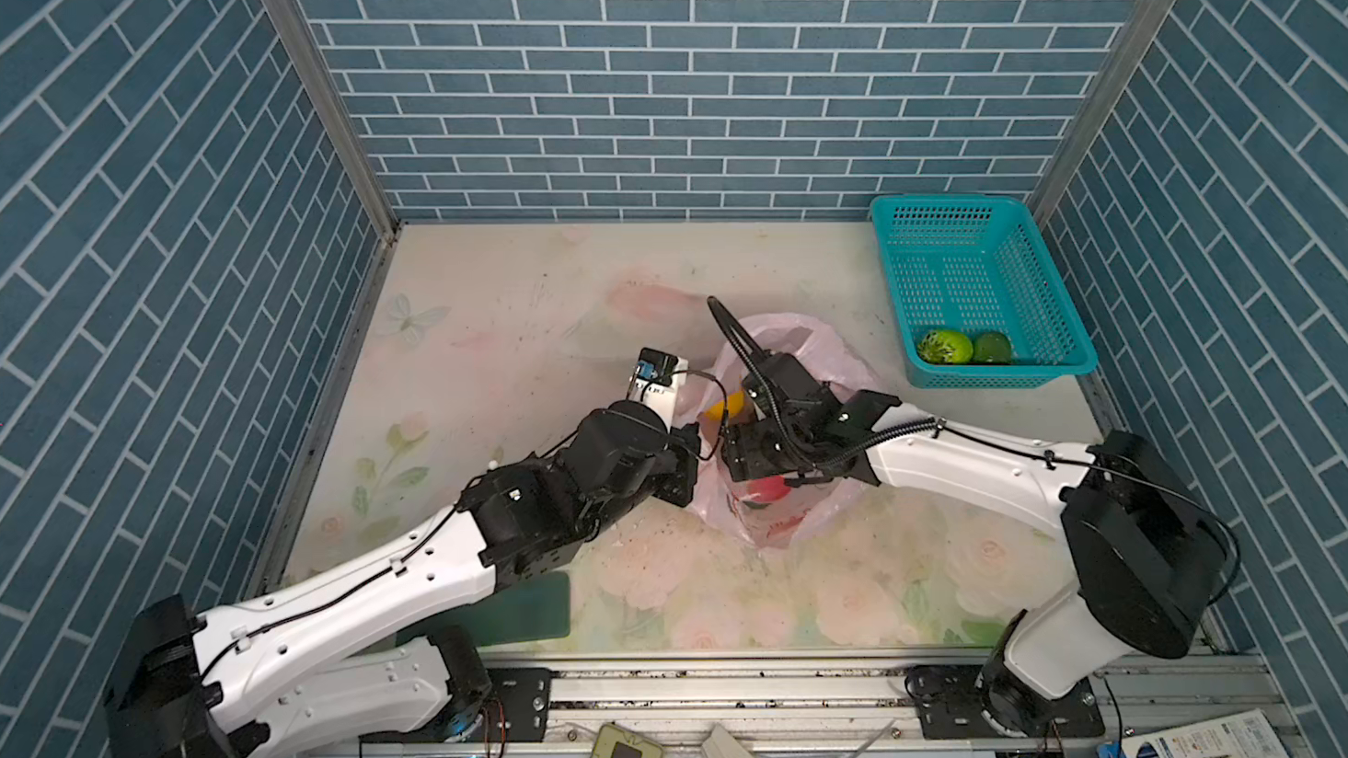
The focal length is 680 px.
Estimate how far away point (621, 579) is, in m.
0.84
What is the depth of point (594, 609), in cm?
82.0
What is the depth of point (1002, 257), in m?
1.16
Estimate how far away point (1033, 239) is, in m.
1.09
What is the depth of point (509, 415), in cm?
99.5
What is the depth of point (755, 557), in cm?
86.3
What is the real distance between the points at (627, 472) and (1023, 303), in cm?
91.2
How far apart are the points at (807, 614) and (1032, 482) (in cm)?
42.6
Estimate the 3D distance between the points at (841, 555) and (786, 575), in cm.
7.7
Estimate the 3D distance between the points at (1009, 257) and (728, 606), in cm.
73.1
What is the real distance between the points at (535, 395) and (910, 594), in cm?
57.8
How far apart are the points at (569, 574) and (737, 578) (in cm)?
20.9
